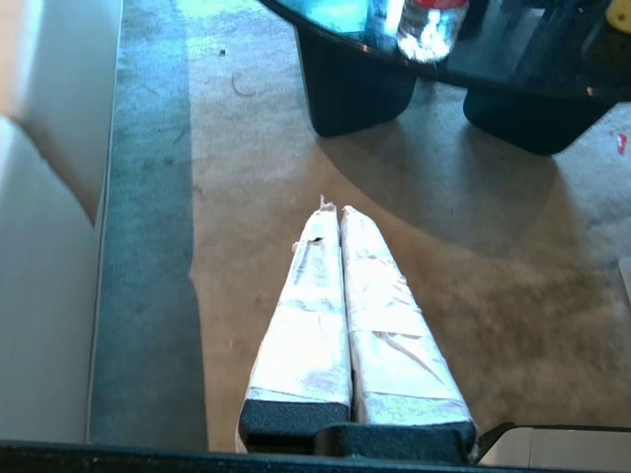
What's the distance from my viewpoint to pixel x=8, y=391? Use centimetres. Close to 35.7cm.
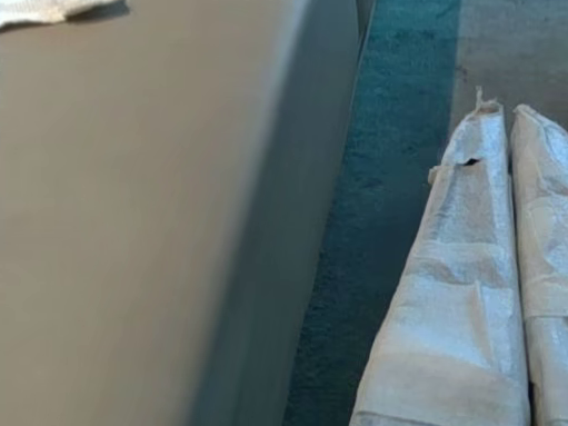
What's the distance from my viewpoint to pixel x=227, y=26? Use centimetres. Close to 56.5cm.
